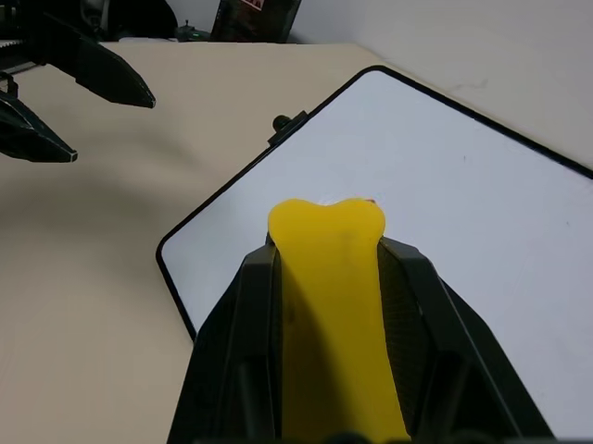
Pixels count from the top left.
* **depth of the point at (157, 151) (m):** 0.33
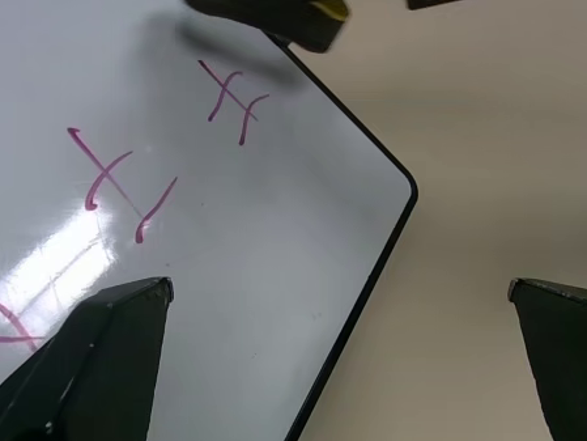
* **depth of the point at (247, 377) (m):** 0.18
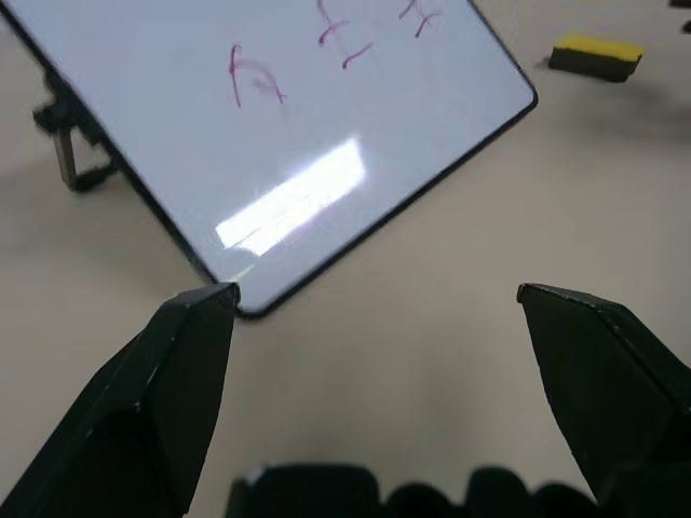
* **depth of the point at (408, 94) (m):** 0.25
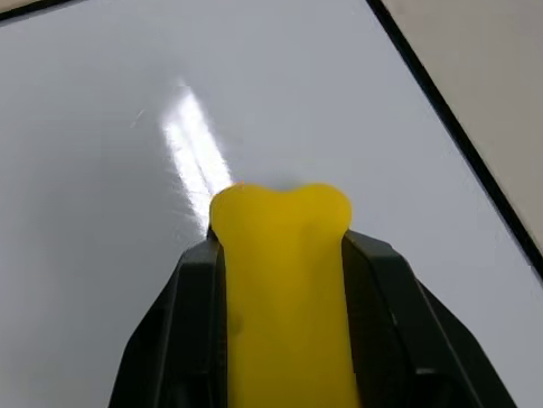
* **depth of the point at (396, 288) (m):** 0.07
